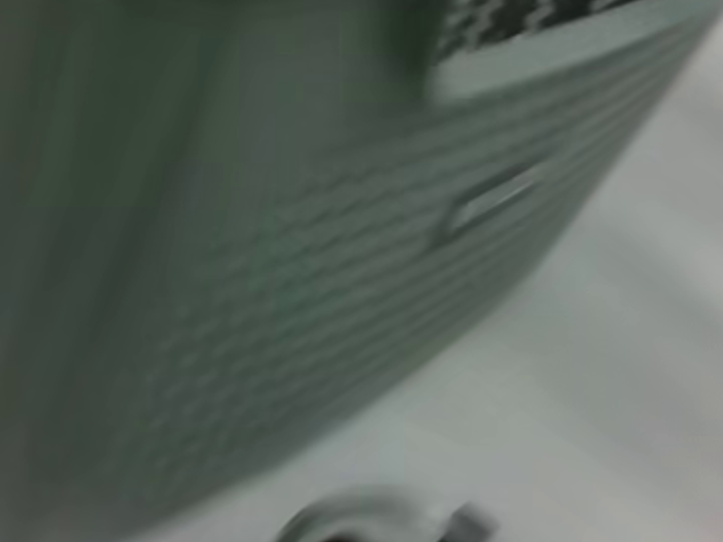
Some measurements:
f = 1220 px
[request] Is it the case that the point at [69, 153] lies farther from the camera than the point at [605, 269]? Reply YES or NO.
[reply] NO.
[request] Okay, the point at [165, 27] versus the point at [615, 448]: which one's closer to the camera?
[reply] The point at [165, 27].
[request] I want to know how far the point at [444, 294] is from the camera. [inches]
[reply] 13.8 inches.
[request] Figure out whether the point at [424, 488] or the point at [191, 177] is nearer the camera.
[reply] The point at [191, 177].
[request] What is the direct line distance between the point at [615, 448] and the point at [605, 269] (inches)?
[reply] 3.9 inches.
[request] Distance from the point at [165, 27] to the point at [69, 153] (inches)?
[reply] 1.1 inches.
